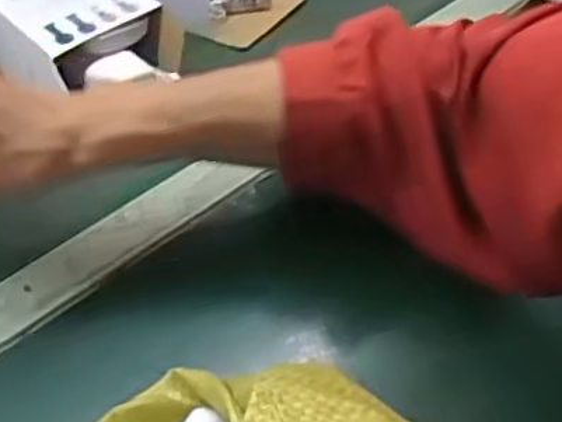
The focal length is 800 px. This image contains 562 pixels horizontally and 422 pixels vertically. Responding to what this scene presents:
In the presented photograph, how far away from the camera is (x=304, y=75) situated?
1.373 ft

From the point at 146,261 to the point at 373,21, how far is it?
18.5 cm

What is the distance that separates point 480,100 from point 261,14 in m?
0.31

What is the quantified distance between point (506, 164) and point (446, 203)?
0.04 metres

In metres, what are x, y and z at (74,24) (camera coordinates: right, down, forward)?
(-0.148, -0.134, 0.561)

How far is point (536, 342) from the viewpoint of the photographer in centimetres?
44.8

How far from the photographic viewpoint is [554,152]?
345 millimetres

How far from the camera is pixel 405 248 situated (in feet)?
1.57

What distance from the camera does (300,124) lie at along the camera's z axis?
416mm

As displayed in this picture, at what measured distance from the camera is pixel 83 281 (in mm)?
452

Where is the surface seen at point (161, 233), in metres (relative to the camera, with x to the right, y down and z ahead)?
(-0.072, 0.014, 0.478)

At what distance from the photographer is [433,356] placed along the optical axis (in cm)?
44.9

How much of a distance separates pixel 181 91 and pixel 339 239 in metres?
0.13

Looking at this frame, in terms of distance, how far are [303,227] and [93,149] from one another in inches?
5.53

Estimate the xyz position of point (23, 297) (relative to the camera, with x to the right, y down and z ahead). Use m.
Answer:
(-0.147, 0.050, 0.444)

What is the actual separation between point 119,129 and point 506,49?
0.19m

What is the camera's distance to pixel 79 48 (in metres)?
0.55

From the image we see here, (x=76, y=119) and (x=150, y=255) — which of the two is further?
(x=150, y=255)

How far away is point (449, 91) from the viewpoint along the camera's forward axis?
40.7 centimetres
